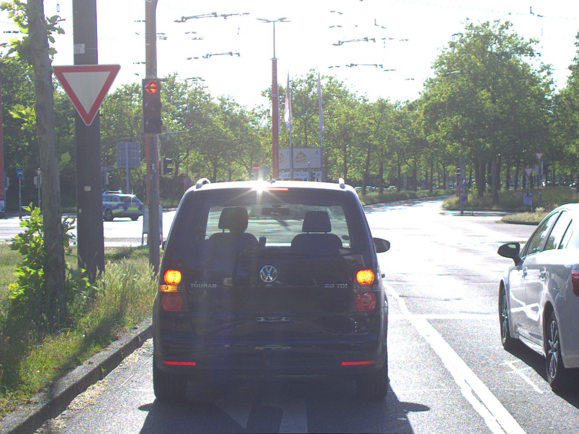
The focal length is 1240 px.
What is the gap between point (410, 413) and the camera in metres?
8.71

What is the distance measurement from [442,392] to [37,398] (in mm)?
3118

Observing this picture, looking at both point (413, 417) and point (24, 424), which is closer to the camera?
point (24, 424)

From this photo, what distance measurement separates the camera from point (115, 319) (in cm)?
1331

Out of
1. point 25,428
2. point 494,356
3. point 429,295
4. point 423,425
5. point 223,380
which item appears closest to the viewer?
point 25,428

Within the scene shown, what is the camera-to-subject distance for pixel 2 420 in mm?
7712

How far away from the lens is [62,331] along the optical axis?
12441 millimetres

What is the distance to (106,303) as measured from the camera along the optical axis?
14183mm

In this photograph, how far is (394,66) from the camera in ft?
121

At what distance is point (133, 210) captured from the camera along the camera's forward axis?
67617mm

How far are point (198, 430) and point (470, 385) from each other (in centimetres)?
276

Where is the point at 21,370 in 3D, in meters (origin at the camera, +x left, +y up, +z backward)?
(2.02, -1.16, -9.39)

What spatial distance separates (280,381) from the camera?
27.9 ft

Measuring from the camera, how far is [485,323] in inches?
585

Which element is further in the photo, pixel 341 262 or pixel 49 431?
pixel 341 262

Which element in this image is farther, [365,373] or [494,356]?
[494,356]

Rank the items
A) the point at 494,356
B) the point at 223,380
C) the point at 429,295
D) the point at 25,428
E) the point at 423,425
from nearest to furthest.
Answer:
the point at 25,428 < the point at 423,425 < the point at 223,380 < the point at 494,356 < the point at 429,295

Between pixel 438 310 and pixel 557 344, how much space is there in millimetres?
6454

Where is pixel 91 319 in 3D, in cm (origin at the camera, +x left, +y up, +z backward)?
(205, -105, -1283)

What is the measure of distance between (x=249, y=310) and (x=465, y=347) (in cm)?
454

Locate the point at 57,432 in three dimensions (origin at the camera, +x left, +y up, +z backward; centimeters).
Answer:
(149, -137, -796)

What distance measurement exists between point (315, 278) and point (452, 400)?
1600 millimetres

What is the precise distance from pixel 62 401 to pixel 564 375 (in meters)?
3.83
